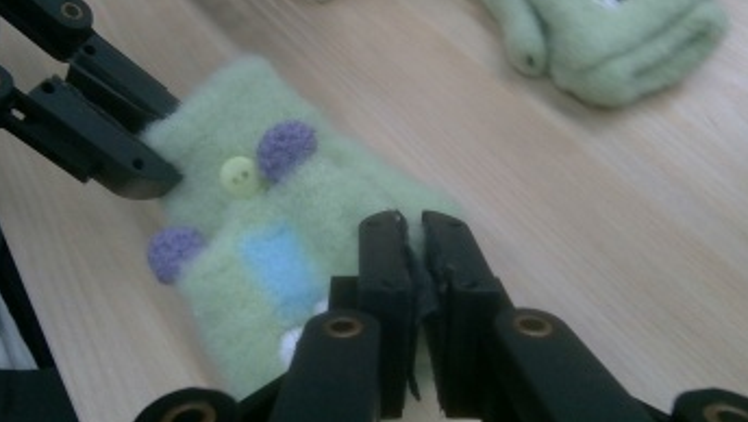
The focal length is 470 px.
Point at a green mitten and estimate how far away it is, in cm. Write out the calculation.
Location: (614, 20)
Edges: (503, 31), (722, 31)
Apparent size = 722 - 503 = 219 px
True size ~ 8.0 cm
Distance = focal length * true size / apparent size = 470 * 8.0 / 219 = 17.2 cm
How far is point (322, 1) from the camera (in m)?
0.221
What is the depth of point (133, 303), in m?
0.159
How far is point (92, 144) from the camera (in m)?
0.124
